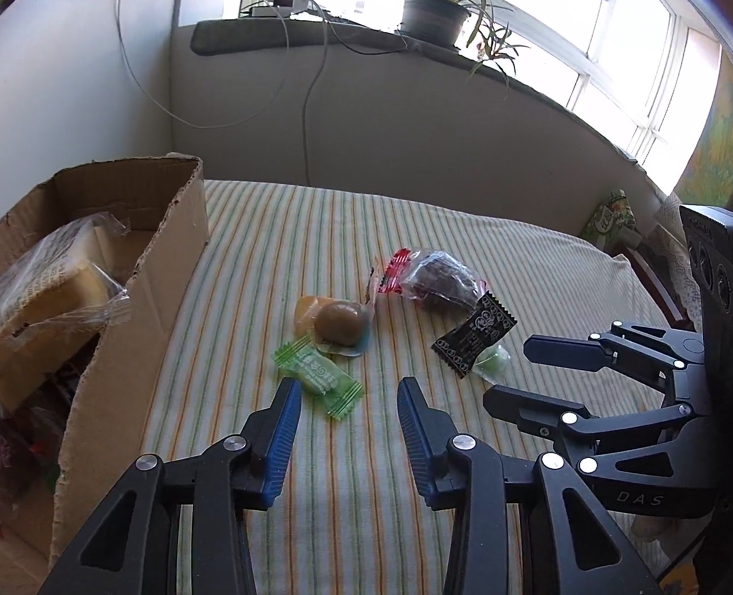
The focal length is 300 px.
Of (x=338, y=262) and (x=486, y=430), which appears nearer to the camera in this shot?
(x=486, y=430)

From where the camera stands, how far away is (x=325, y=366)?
0.498ft

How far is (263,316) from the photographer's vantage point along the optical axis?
0.17 meters

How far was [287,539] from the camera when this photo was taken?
3.63 inches

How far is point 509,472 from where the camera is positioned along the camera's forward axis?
0.06m

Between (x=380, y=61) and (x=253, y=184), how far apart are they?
1.289 ft

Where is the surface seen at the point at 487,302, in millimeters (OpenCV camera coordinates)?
(76, 3, 181)

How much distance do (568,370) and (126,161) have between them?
365mm

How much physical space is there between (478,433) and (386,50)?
0.59 m

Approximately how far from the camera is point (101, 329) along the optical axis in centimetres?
7.4

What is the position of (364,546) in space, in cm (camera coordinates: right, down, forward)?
(0.1, 10.5, 9.7)

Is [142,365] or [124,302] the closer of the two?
[124,302]

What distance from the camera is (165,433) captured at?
0.11 m

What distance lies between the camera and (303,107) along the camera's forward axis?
0.49 meters

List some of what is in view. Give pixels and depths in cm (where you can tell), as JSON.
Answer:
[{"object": "striped cloth", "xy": [355, 497], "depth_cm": 11.3}, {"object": "green candy wrapper", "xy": [317, 376], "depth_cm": 14.6}, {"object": "brown round snack", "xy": [339, 322], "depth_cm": 16.3}, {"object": "potted plant", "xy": [433, 15]}, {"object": "black packet", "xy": [473, 342], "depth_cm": 17.4}, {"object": "open cardboard box", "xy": [143, 341], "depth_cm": 10.5}]

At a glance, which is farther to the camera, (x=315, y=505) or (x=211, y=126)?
(x=211, y=126)

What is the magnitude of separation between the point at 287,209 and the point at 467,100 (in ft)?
1.65

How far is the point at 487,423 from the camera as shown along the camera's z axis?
15.4 cm
